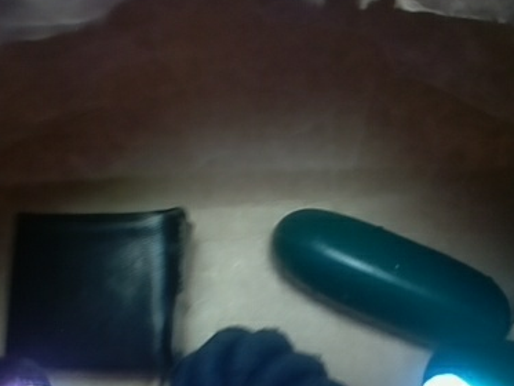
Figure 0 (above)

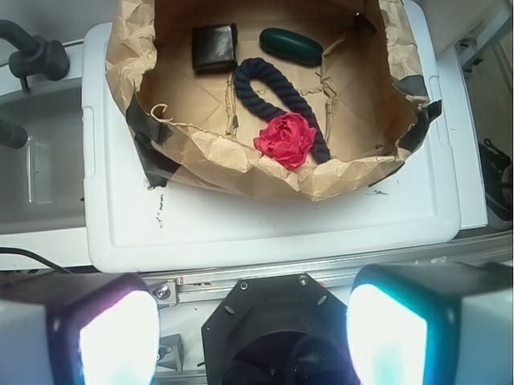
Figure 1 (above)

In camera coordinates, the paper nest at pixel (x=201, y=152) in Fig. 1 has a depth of 17.0 centimetres.
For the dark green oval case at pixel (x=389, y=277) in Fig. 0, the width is 2.7 centimetres.
